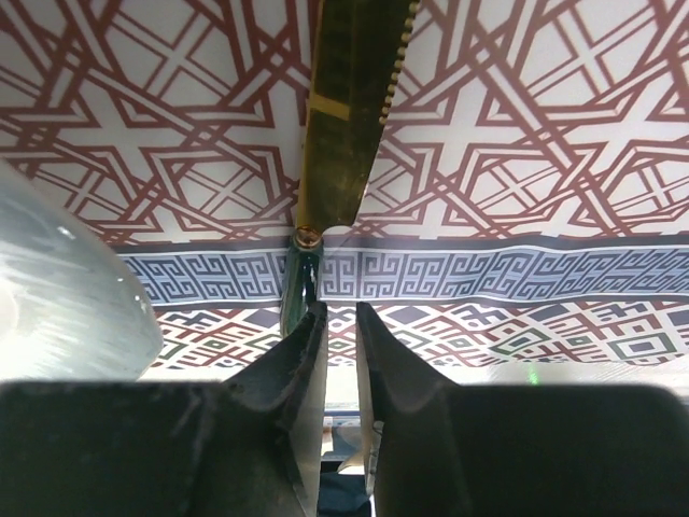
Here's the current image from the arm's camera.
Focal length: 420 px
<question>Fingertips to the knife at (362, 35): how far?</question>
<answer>about 0.097 m</answer>
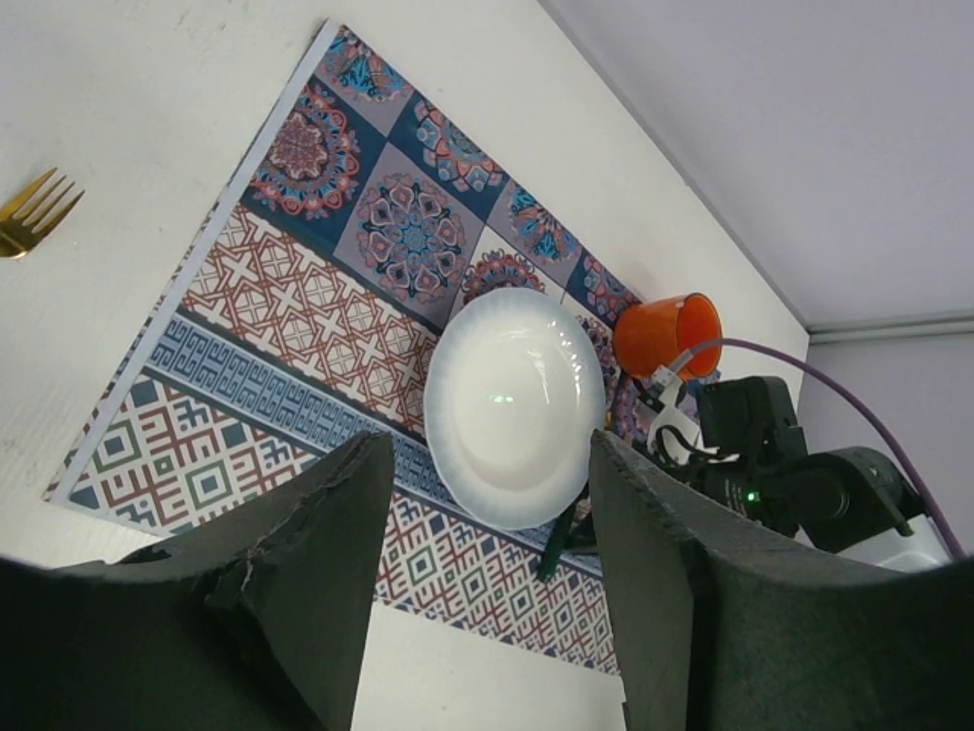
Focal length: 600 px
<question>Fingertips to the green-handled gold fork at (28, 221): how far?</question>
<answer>about 0.340 m</answer>
